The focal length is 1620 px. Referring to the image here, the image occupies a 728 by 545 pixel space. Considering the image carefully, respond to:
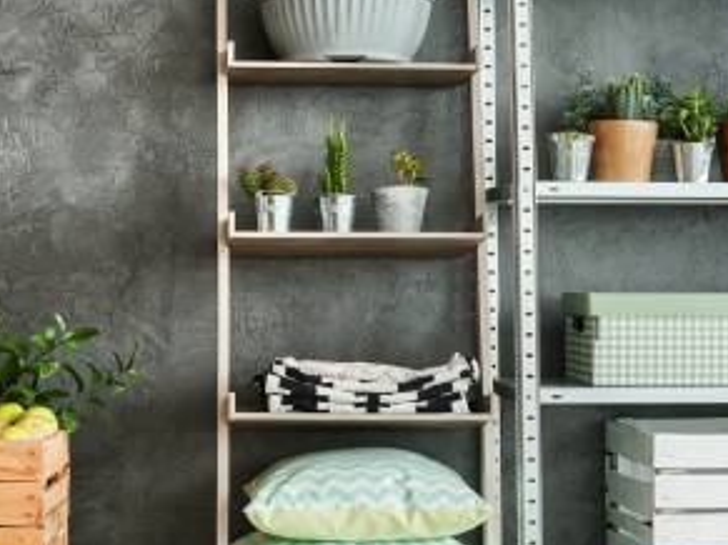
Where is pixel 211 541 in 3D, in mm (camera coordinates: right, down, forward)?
(-378, 665, 3992)

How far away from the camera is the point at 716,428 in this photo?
154 inches

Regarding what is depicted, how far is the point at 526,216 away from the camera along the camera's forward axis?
145 inches

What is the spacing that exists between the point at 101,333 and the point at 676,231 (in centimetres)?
147

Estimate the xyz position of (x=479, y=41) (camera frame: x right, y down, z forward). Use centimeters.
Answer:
(28, -56, 393)

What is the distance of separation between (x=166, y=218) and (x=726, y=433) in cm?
142

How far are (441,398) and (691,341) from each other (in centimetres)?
58

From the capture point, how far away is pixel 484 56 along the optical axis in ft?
13.1

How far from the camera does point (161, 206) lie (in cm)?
397

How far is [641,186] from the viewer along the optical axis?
3.68 meters

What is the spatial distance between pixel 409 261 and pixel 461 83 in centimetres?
47

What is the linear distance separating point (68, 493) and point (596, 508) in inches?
51.6

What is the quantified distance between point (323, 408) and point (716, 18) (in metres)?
1.47

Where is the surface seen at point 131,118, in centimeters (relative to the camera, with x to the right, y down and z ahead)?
(-57, -38, 395)

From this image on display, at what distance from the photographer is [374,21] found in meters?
3.67

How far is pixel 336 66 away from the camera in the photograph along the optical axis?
367 centimetres

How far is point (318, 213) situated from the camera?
3.99 m

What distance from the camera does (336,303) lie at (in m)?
4.04
